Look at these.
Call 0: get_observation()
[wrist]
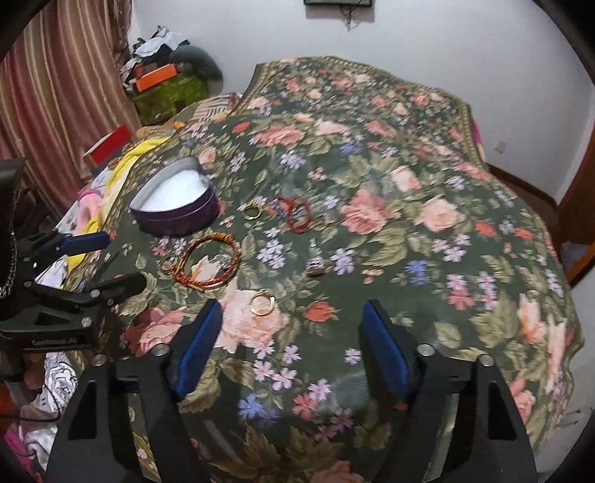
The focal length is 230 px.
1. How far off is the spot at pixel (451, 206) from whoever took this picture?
Maybe 16.7 cm.
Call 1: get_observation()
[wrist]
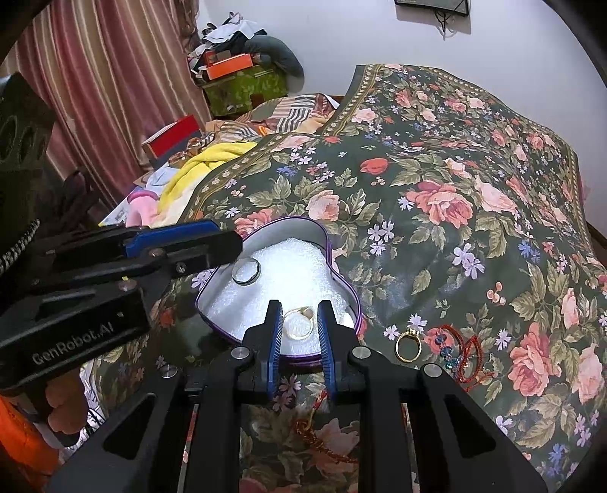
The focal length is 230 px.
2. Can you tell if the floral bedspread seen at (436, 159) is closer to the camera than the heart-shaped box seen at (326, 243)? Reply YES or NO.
NO
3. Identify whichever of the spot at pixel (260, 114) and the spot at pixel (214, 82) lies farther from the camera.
The farther one is the spot at pixel (214, 82).
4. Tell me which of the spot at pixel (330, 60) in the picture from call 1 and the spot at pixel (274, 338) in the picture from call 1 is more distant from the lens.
The more distant is the spot at pixel (330, 60) in the picture from call 1.
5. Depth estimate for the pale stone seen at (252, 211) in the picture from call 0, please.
I'd say 23.6 cm.
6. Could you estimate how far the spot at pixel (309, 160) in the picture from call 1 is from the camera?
Close to 26.4 cm.
